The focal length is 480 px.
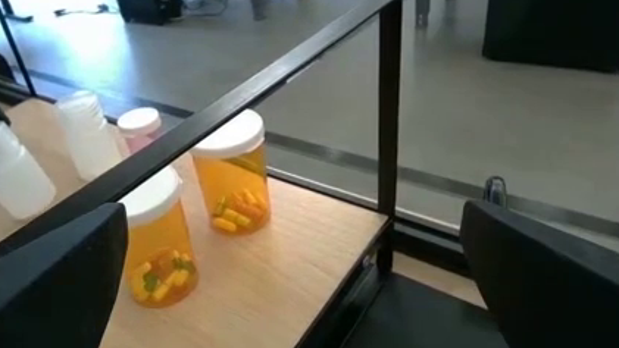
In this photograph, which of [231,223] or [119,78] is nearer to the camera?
[231,223]

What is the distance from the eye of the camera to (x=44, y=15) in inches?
150.15

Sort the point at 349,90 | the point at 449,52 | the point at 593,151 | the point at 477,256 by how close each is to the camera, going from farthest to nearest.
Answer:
the point at 449,52, the point at 349,90, the point at 593,151, the point at 477,256

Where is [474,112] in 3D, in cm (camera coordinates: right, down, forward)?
(72.9, -28.0, 220.4)

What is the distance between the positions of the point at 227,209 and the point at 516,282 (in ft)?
0.677

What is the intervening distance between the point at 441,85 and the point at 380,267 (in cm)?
225.3

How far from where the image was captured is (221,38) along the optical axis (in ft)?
10.217

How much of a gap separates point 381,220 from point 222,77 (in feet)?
8.091

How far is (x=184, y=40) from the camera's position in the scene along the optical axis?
3.137m

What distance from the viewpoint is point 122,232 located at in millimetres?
104

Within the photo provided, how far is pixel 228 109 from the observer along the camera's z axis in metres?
0.186

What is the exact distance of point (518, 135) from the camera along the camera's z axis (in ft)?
6.654

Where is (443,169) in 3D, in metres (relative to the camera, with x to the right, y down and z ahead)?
(0.500, -0.019, 1.866)

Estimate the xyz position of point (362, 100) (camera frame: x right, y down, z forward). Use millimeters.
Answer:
(243, -349, 2276)

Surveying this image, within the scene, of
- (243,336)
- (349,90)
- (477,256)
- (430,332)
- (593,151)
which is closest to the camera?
(477,256)

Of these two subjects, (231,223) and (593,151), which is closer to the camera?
(231,223)

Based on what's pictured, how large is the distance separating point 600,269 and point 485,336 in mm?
219

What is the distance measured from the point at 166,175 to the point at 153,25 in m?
3.623

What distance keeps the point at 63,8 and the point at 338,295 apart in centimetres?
457.3

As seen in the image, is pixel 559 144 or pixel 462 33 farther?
pixel 462 33

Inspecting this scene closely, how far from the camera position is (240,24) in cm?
331.9

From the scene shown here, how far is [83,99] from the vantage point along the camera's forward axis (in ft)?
1.054

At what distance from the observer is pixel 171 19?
352.3 cm
